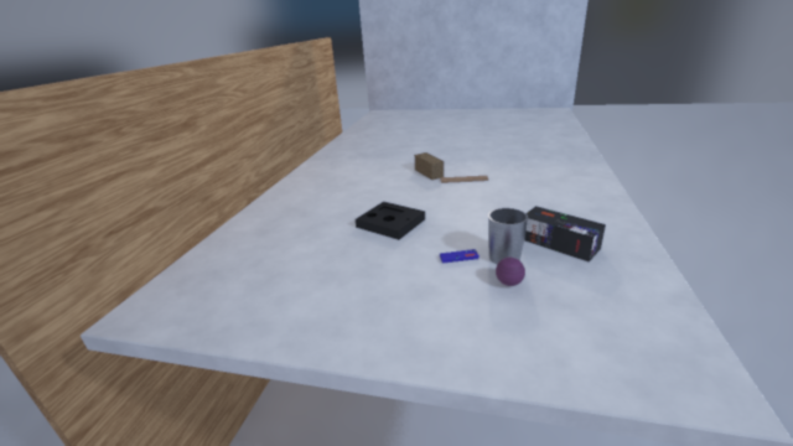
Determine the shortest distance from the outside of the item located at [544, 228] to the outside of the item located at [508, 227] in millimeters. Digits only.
39
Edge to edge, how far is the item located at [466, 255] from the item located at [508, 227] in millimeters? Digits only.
16
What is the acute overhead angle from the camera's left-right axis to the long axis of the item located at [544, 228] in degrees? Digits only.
43
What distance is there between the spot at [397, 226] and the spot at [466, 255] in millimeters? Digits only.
150
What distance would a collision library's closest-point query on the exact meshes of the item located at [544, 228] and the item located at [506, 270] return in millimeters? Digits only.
104
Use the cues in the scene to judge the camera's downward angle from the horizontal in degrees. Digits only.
27
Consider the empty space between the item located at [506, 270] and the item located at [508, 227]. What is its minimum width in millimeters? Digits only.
22
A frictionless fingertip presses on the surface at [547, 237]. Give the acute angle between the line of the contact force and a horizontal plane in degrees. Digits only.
0
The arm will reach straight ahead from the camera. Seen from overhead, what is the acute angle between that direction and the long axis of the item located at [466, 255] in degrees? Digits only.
85
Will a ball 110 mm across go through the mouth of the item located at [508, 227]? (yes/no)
no
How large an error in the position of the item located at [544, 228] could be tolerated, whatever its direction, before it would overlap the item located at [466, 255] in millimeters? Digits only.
92
